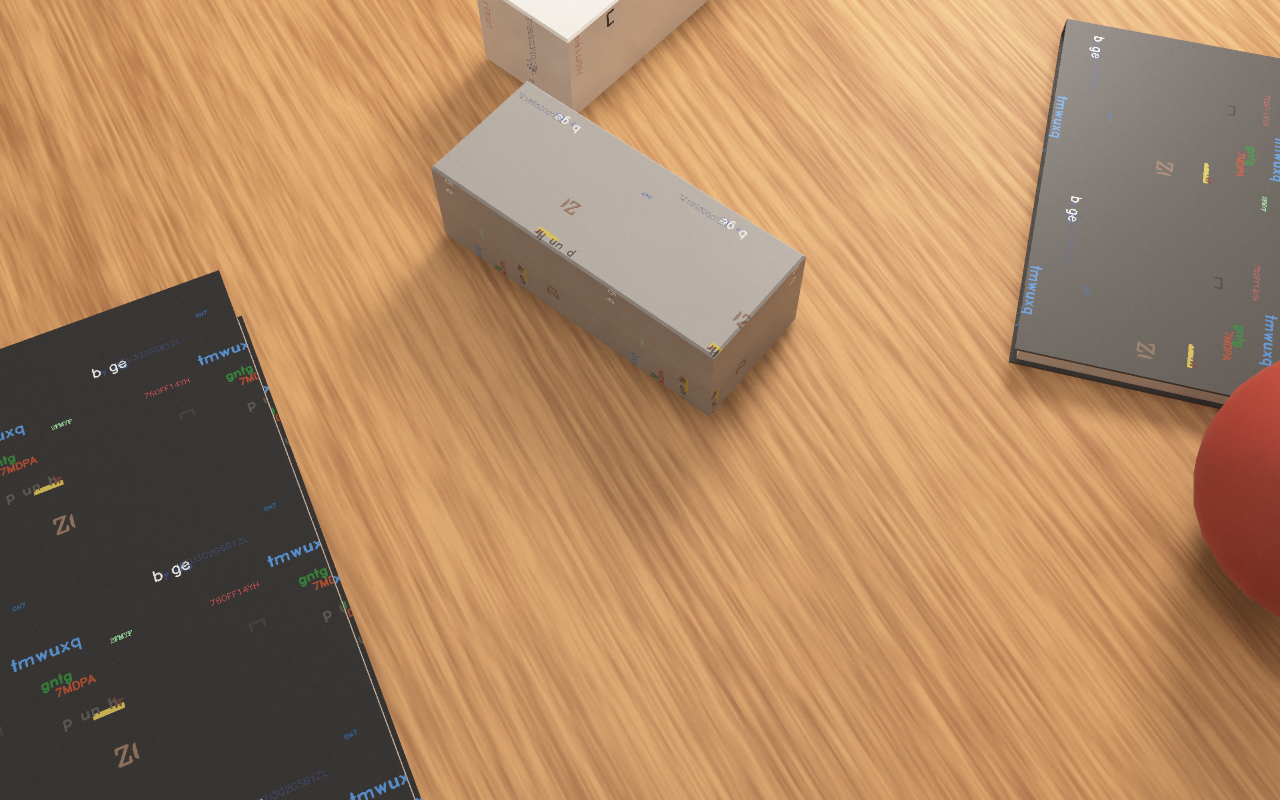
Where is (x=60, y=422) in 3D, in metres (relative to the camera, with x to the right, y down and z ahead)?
(-0.172, 0.007, 0.398)

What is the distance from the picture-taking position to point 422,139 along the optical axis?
19.08 inches

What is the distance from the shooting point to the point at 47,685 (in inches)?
14.17

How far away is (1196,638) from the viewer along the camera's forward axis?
15.45 inches

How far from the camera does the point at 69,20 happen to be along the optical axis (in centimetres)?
51.4

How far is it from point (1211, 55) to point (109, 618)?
0.418 metres

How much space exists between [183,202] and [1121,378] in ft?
1.065

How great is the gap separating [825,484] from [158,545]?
0.198 meters

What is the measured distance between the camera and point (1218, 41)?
0.504 meters

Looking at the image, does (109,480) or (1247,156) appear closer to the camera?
(109,480)

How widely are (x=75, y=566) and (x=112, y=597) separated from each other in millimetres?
15

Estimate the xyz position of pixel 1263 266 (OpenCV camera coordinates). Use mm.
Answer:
(207, -44, 444)

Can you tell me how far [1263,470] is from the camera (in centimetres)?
35.3

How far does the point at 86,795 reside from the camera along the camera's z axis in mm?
346

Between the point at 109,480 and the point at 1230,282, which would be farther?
the point at 1230,282

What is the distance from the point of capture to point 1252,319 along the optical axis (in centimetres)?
43.4

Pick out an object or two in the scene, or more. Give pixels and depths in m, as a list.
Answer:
- box (619, 245): 0.416 m

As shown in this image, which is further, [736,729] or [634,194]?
[634,194]
